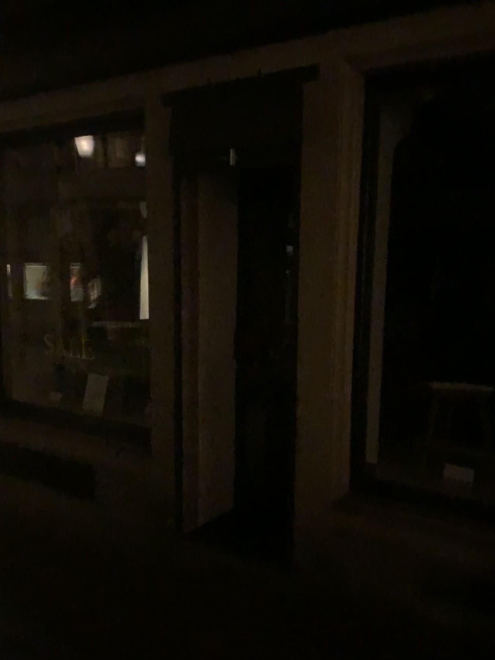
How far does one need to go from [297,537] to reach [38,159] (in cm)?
317

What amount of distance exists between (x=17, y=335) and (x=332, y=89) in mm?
3170

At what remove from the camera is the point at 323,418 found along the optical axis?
3.02m

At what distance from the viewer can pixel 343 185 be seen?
284 centimetres

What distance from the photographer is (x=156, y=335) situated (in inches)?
136

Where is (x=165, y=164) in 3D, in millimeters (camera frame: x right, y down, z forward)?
(-444, -890, 3327)

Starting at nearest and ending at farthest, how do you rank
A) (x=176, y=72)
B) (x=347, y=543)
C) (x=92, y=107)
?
(x=347, y=543), (x=176, y=72), (x=92, y=107)

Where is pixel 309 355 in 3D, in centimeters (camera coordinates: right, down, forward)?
(31, 13, 302)

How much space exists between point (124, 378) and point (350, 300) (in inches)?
89.1

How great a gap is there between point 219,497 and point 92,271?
1.96 meters

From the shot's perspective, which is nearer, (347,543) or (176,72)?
(347,543)

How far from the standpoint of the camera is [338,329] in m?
2.93

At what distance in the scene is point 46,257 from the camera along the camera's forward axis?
467 centimetres

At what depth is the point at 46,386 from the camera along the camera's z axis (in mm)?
4773

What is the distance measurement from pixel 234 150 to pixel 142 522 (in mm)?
2269

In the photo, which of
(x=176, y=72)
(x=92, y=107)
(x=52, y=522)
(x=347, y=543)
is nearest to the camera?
(x=347, y=543)

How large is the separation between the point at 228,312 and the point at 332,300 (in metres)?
1.05

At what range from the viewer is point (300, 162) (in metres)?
2.93

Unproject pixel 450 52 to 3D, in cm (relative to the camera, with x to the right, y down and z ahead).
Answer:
(83, -113, 250)

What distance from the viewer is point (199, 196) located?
3.62 metres

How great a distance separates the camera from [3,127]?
417 centimetres
